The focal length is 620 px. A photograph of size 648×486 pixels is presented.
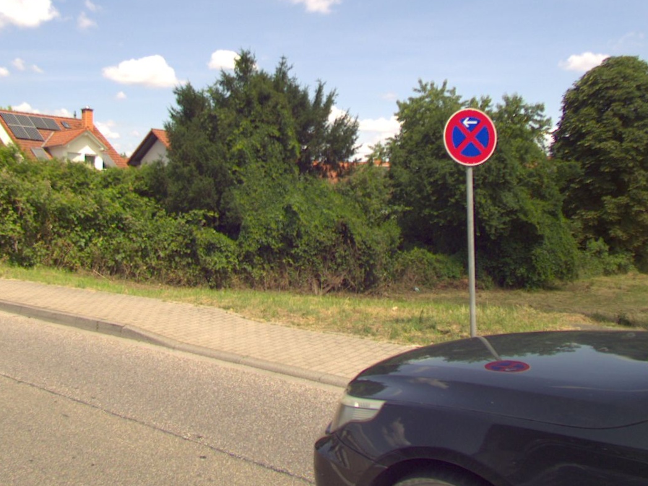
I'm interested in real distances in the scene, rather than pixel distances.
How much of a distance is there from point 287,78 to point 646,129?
73.6 feet

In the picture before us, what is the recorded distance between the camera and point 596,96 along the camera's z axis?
119 feet

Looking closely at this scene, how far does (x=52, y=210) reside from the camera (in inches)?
610

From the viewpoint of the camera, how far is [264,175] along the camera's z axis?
20499mm

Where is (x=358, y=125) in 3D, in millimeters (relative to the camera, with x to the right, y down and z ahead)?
(1324, -4541, 24579)

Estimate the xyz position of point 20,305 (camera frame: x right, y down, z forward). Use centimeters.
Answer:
(-457, 92, 897)

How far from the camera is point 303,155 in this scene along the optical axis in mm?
23375

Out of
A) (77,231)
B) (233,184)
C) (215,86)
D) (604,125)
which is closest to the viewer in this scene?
(77,231)

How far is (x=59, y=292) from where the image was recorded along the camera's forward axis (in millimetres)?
10141

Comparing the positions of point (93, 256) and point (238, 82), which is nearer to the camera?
point (93, 256)

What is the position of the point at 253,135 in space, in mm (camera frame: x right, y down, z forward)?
(-2407, -3525, 20522)

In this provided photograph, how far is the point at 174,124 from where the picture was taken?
20.4m

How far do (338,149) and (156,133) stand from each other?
2920 cm

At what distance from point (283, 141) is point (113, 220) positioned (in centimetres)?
662

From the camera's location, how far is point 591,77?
36942 millimetres

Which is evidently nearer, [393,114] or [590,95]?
[393,114]

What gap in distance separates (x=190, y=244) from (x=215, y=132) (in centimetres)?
439

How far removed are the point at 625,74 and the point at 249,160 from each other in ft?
83.0

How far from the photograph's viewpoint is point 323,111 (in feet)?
78.5

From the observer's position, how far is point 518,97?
31963 mm

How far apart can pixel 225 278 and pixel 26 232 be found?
6.04 meters

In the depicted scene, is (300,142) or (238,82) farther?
(300,142)

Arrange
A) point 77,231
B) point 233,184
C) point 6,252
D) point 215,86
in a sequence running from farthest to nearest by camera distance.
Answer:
point 215,86
point 233,184
point 77,231
point 6,252
